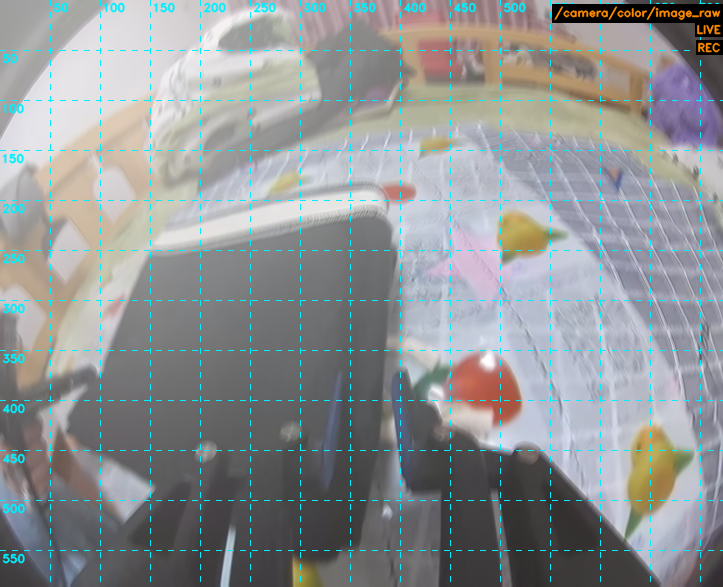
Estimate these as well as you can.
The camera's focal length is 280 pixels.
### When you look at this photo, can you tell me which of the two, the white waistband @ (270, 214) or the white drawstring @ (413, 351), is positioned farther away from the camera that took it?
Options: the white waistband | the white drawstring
the white waistband

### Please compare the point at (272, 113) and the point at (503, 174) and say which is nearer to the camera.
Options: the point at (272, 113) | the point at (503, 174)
the point at (503, 174)

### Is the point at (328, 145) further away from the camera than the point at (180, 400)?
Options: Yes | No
Yes

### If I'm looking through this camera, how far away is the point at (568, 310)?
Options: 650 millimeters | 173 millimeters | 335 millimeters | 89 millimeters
173 millimeters

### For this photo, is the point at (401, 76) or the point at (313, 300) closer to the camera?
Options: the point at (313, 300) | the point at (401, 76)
the point at (313, 300)

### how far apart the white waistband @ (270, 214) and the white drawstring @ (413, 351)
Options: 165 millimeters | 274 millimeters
165 millimeters

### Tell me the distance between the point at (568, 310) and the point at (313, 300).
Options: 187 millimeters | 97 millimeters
187 millimeters

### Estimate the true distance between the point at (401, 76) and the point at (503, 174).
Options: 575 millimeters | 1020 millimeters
575 millimeters

